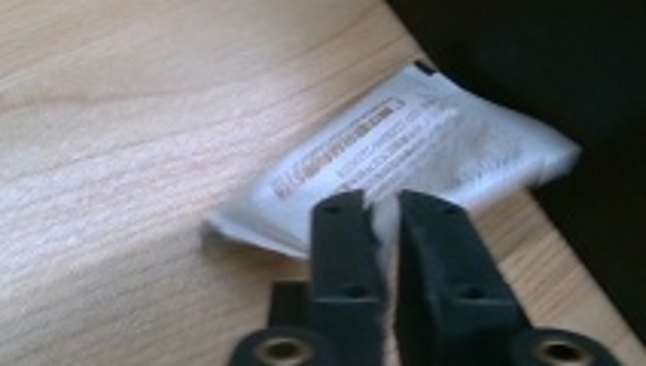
the point at (479, 41) depth = 6 in
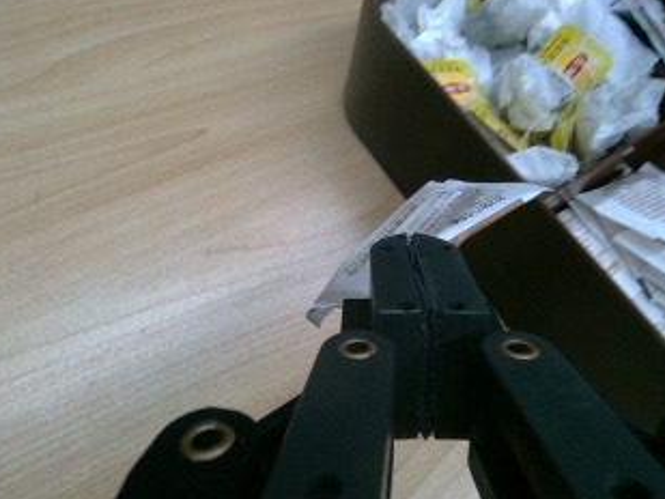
the point at (532, 355) depth = 3 in
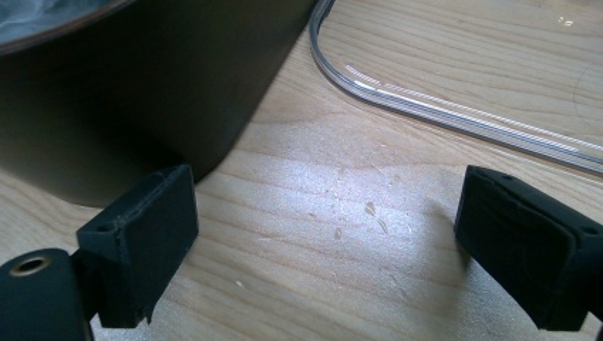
the point at (285, 22) depth = 5 in
